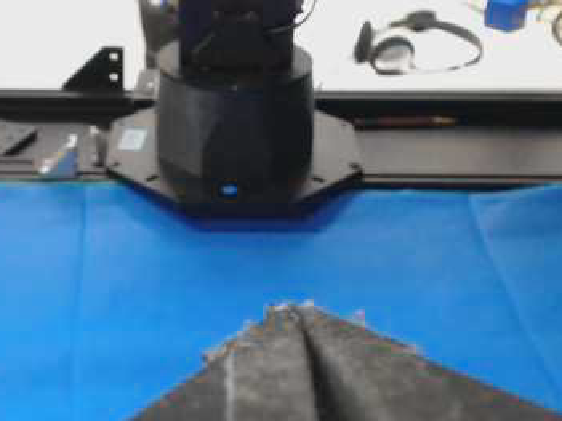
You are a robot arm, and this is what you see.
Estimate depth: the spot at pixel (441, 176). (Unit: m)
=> 0.835 metres
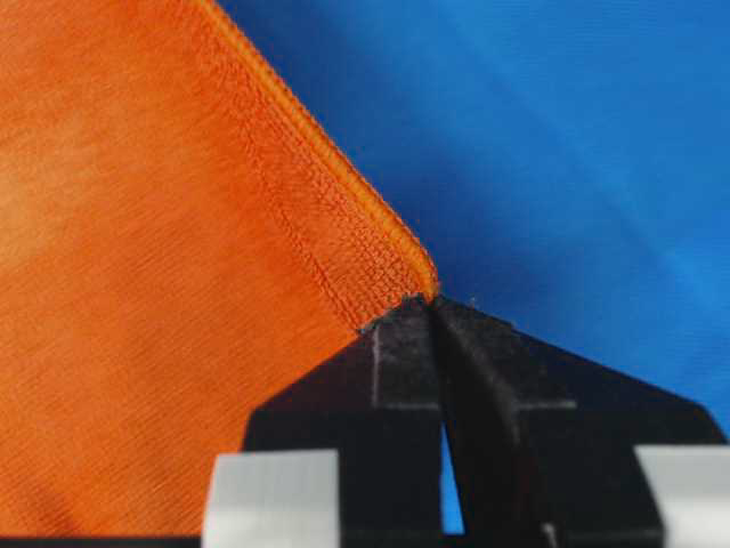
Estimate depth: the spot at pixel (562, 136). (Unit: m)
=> 0.207 metres
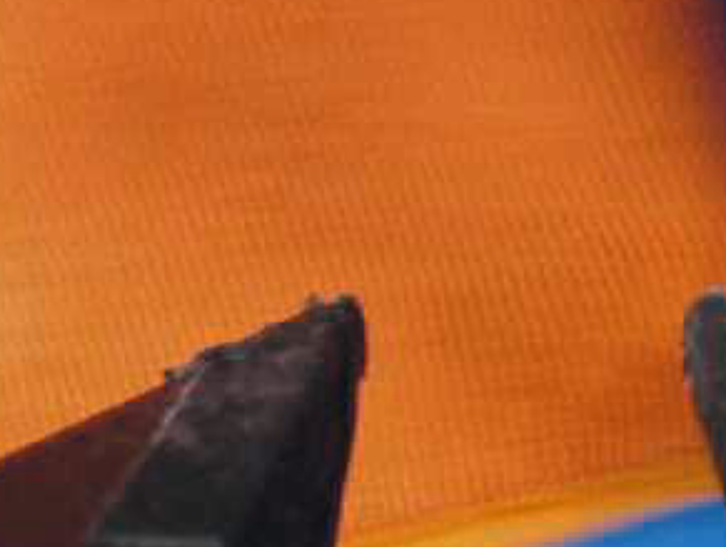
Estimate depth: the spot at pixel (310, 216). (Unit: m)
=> 0.222 metres
